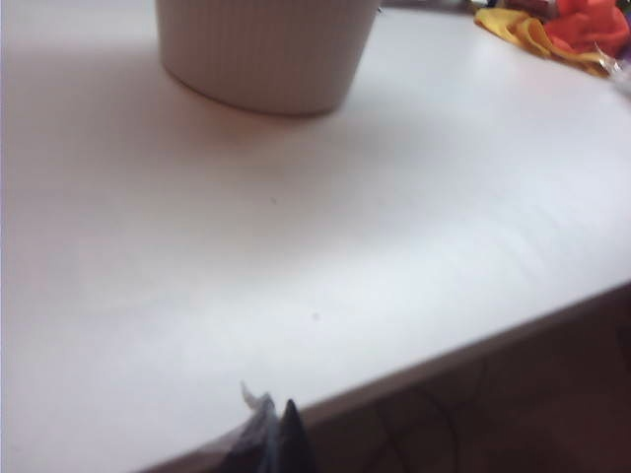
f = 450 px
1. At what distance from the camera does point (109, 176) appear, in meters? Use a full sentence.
The distance from the camera to point (109, 176) is 0.295 meters.
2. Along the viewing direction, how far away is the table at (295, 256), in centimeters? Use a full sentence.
From where the picture was taken, the table at (295, 256) is about 28.2 centimeters away.
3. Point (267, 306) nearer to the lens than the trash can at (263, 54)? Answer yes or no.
yes
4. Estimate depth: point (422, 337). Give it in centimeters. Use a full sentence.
The range from the camera to point (422, 337) is 25.9 centimeters.
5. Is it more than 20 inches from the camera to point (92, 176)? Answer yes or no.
no
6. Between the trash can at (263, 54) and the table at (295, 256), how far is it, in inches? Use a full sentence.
The straight-line distance between the table at (295, 256) and the trash can at (263, 54) is 7.0 inches.
